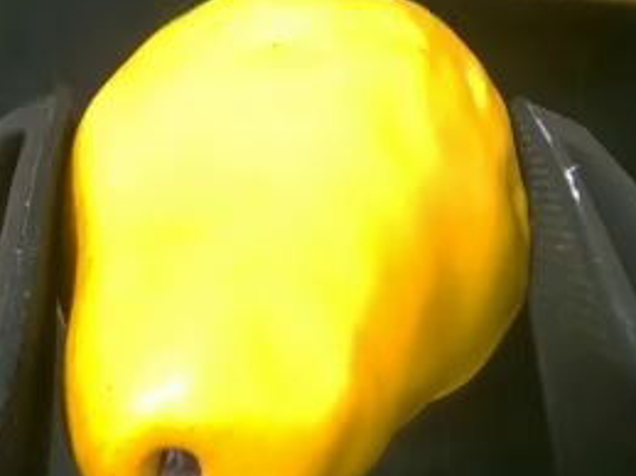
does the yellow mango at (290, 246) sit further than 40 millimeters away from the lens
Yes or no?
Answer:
Yes
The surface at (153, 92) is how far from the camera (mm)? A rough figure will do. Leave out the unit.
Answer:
106
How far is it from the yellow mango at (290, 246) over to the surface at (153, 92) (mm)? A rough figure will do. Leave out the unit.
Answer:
31
